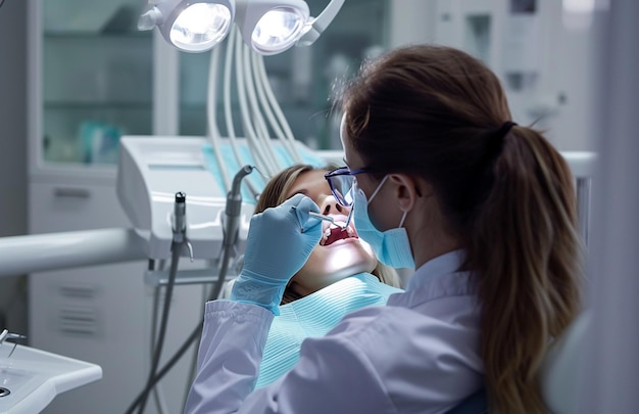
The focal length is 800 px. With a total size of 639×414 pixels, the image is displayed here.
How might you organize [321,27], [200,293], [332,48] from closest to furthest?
1. [321,27]
2. [200,293]
3. [332,48]

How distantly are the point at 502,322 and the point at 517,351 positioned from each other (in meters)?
0.04

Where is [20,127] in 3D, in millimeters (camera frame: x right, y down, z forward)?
(-1218, -325, 3283)

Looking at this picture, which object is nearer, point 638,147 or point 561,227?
point 638,147

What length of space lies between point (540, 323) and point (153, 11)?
0.74 m

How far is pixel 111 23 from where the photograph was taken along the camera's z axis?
3232 mm

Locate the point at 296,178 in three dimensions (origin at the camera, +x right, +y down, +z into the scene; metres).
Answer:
(-0.04, -0.05, 1.55)

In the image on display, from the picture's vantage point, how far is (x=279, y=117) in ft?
6.14

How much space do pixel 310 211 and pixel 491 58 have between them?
2154mm

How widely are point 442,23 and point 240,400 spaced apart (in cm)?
232

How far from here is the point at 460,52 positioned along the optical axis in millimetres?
1033

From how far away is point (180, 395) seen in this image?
2961 mm

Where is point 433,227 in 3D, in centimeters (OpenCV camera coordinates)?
(15, 3, 105)

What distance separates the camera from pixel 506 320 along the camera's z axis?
925mm

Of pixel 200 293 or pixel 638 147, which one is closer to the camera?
pixel 638 147

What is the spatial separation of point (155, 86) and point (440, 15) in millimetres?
1127

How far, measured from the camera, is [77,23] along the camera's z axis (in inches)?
126

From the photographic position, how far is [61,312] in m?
3.02

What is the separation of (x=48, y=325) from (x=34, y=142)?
0.69 metres

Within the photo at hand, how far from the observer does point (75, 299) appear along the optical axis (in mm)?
3020

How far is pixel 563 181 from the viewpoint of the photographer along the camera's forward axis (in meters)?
0.98

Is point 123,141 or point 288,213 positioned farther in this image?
point 123,141

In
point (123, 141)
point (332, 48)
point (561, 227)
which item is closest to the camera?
point (561, 227)
